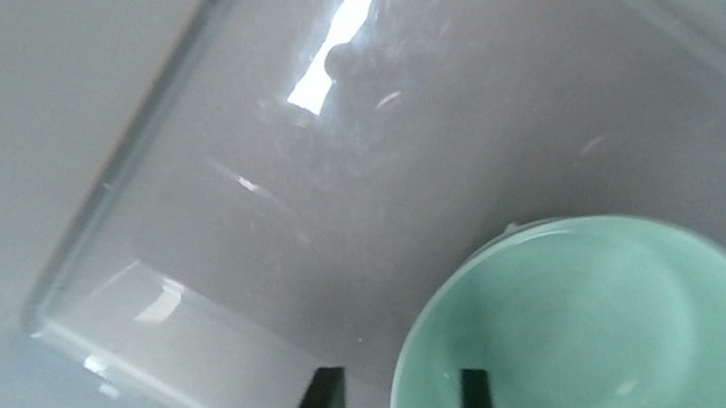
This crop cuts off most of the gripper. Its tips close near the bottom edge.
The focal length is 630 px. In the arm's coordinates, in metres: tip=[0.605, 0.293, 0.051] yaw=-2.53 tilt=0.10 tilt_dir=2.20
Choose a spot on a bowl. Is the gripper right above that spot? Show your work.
Bowl: at (630, 373)
Going straight down, the gripper lands at: (408, 334)
Offset right in the picture ≈ 0.079 m
Offset up in the picture ≈ -0.027 m
Picture right, in the arm's axes = (cos(yaw), sin(yaw)) = (cos(-2.53), sin(-2.53)) = (-0.819, -0.574)
Picture up, in the arm's axes = (-sin(yaw), cos(yaw)) = (0.574, -0.819)
Move = offset right × picture right + offset up × picture up = 0.079 × (-0.819, -0.574) + (-0.027) × (0.574, -0.819) = (-0.080, -0.023) m
New position = tip + move = (0.605, 0.293) + (-0.080, -0.023) = (0.525, 0.270) m
Distance to move = √((-0.080)² + (-0.023)²) = 0.083 m
Lined up (within 0.02 m)? 0.083 ≥ 0.02, so no
